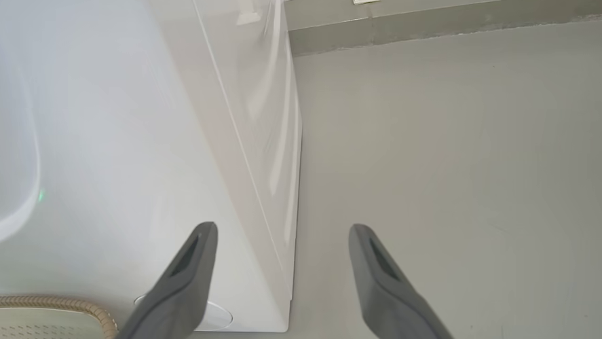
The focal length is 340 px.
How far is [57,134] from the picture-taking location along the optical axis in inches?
6.54

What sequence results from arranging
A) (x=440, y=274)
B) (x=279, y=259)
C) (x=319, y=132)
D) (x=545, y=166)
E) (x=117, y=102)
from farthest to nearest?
(x=319, y=132) → (x=545, y=166) → (x=440, y=274) → (x=279, y=259) → (x=117, y=102)

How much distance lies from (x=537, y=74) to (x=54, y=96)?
79.5 centimetres

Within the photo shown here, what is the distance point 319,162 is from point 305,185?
0.059 meters

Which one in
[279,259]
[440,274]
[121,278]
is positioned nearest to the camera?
[121,278]

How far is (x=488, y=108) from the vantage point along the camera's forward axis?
2.054 feet

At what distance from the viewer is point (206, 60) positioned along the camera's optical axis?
0.174 m

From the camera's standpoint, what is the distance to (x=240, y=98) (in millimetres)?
231

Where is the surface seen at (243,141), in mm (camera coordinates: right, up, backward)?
(-39, 20, -233)

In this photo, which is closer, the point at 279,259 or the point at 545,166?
the point at 279,259

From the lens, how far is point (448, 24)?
0.817 m

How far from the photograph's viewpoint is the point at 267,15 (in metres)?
0.356

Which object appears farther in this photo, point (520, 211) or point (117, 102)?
point (520, 211)

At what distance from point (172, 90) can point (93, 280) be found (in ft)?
0.784

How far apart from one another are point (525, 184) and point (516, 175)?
0.020 meters

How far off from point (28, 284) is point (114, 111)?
27.5 cm

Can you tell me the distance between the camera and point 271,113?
1.133 ft

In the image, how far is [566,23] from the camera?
2.593 ft

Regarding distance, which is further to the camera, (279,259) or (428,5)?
(428,5)

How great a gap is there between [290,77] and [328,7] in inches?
18.85

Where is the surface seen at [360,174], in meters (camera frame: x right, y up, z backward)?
(0.098, -0.009, -0.558)

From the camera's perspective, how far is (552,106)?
0.600m

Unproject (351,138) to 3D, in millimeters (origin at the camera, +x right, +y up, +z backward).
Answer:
(95, 56, -625)
